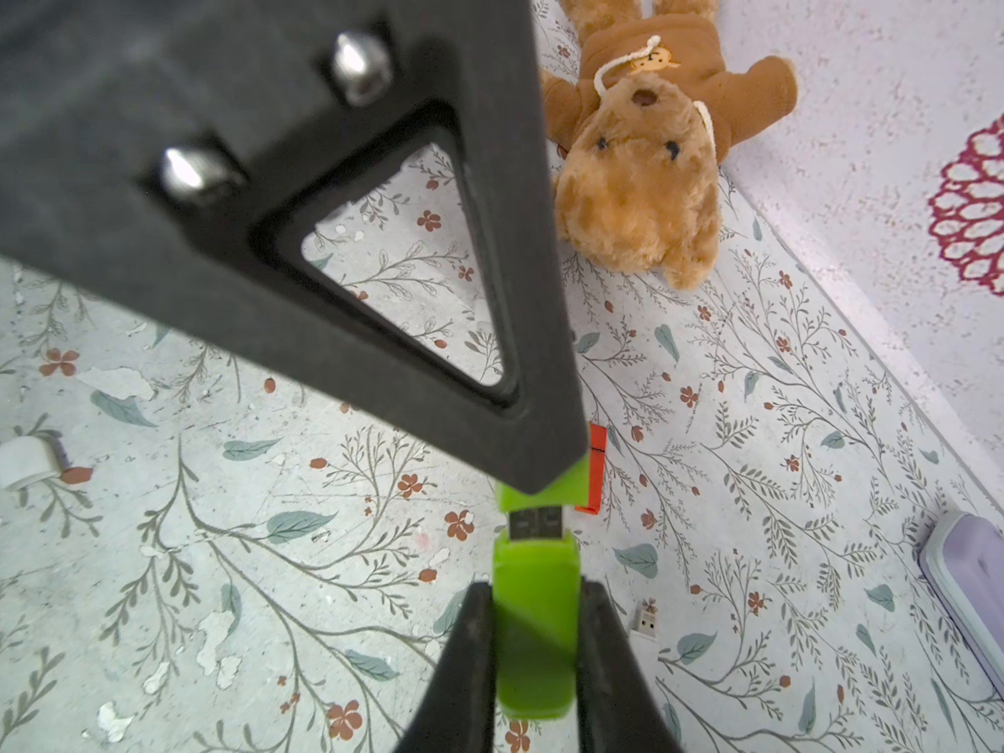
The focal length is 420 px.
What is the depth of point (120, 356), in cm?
21.7
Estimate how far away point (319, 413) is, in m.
0.24
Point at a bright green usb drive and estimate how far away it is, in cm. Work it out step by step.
Pixel: (534, 582)
Edges: (492, 583), (580, 589)
Size in the image = √((580 - 492)² + (589 - 583)²) = 88 px
Real size ≈ 1.8 cm
Distance = focal length · real size / size in the image = 420 · 1.8 / 88 = 8.6 cm
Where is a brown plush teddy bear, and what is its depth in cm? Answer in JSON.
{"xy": [647, 123], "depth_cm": 27.5}
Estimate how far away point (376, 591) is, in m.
0.22
